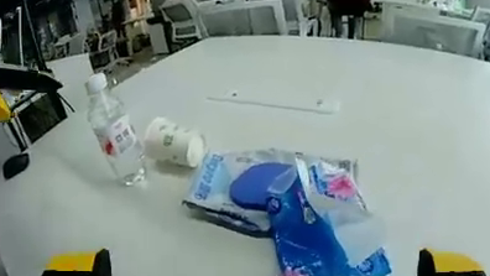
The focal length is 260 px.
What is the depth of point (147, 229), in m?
0.32
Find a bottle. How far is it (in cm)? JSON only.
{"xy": [108, 119], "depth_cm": 32.9}
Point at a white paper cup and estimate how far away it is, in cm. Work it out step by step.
Position in the image: (171, 144)
Endpoints: (168, 161), (181, 127)
Apparent span = sqrt((181 - 168)**2 + (161 - 127)**2) = 36 px
Actual span ~ 5.7 cm
Depth = focal length * actual span / apparent span = 260 * 5.7 / 36 = 41.2 cm
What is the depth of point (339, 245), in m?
0.20
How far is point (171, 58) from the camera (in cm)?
102.9
